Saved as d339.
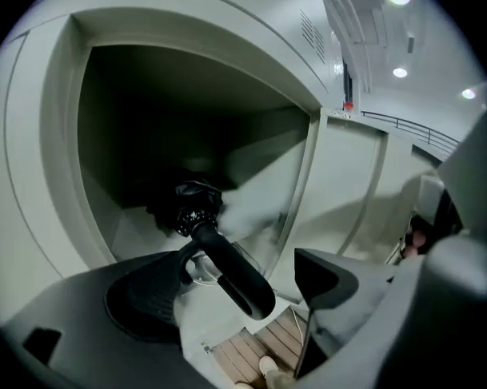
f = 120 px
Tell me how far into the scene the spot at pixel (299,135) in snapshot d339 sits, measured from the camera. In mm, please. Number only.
209
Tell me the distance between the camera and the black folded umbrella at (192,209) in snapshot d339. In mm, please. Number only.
145
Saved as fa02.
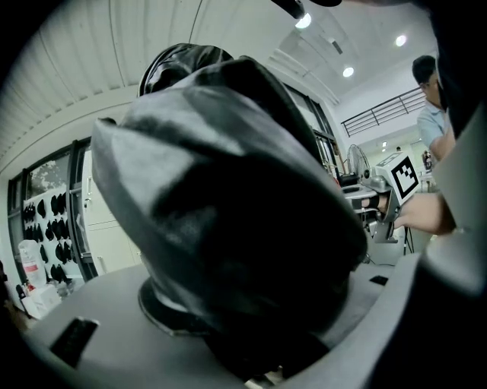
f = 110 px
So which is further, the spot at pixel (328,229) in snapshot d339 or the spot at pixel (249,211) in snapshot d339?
spot at pixel (249,211) in snapshot d339
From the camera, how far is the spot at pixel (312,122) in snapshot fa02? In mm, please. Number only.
3227
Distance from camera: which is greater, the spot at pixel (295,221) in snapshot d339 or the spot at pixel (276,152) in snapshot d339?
spot at pixel (276,152) in snapshot d339
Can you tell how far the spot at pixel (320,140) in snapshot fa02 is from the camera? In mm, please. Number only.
3045
